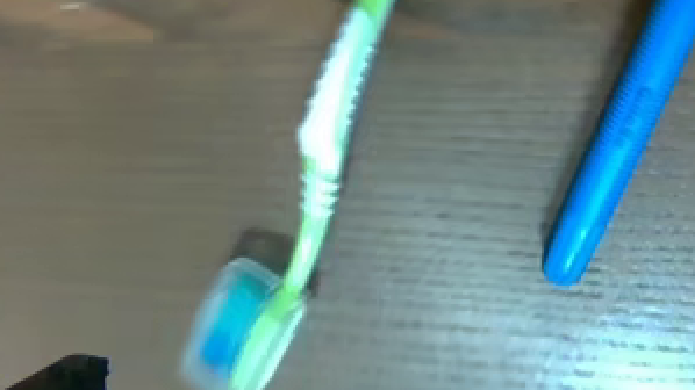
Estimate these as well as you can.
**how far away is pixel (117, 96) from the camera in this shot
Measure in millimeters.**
207 millimeters.

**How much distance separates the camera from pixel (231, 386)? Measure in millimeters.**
208 millimeters.

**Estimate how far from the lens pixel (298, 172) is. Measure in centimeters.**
19.8 centimeters.

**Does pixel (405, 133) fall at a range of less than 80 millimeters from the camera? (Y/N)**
N.

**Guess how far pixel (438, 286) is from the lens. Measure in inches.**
7.7 inches.

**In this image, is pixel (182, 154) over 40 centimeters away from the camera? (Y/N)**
N.

